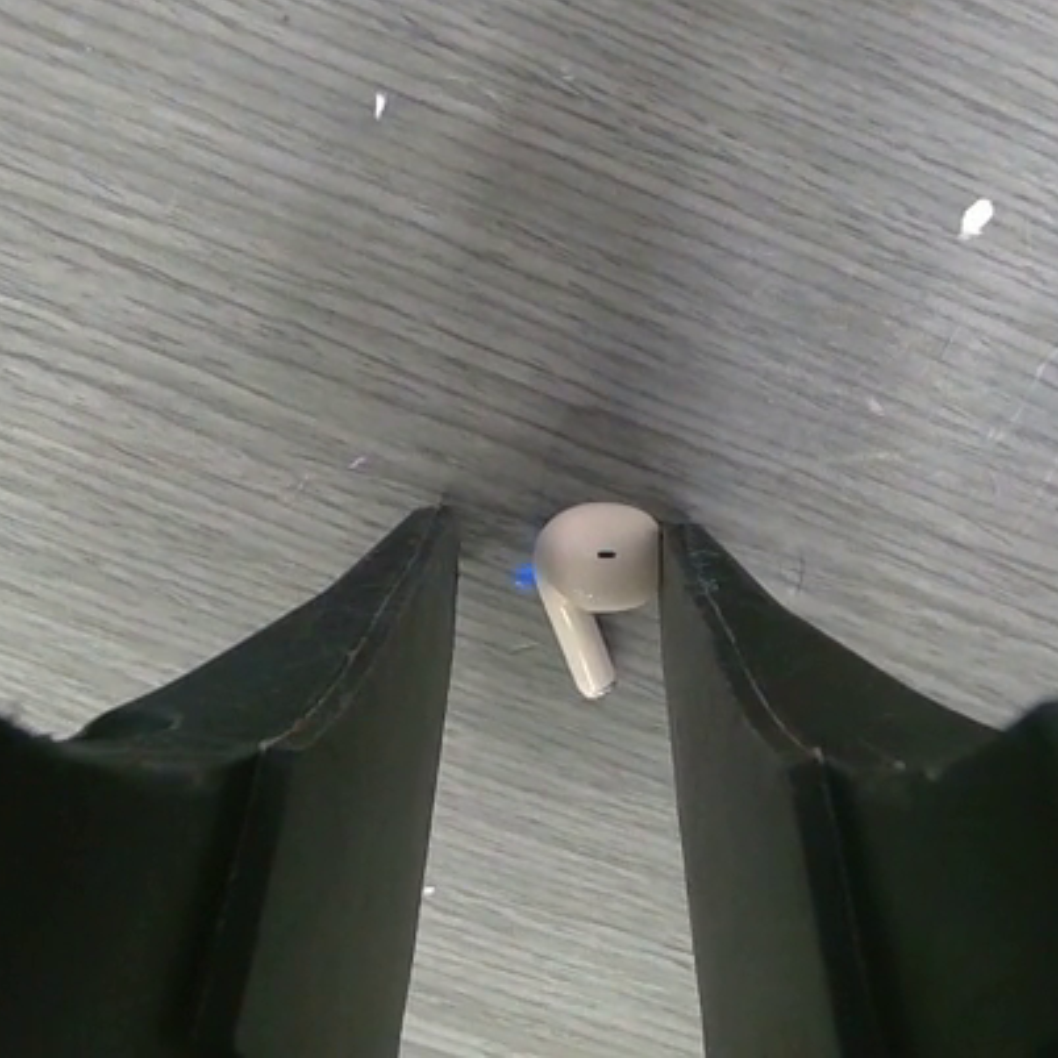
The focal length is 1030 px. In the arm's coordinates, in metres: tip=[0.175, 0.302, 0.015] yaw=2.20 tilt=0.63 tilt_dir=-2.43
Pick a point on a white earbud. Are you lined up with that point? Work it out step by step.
White earbud: pixel (596, 551)
Spot straight below the gripper: (553, 549)
Error right in the picture ≈ 0.005 m
Error up in the picture ≈ 0.002 m
Picture right, in the arm's axes = (cos(yaw), sin(yaw)) = (cos(2.20), sin(2.20)) = (-0.589, 0.808)
Picture up, in the arm's axes = (-sin(yaw), cos(yaw)) = (-0.808, -0.589)
Move = error right × picture right + error up × picture up = 0.005 × (-0.589, 0.808) + 0.002 × (-0.808, -0.589) = (-0.005, 0.003) m
Target = tip + move = (0.175, 0.302) + (-0.005, 0.003) = (0.170, 0.305) m
Length of the move = √((-0.005)² + 0.003²) = 0.006 m
Lined up (within 0.02 m)? 0.006 < 0.02, so yes
